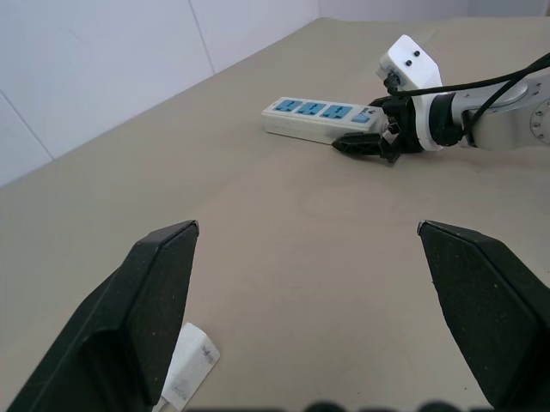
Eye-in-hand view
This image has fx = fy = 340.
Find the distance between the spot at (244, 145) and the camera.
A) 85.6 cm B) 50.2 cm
B
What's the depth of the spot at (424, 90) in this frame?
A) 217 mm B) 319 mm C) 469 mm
B
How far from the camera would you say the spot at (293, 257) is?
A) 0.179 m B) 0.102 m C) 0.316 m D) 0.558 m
C
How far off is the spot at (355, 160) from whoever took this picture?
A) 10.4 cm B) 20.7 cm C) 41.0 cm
C
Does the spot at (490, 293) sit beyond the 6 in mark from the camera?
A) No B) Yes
A
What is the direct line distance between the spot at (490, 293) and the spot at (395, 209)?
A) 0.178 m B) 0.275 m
B
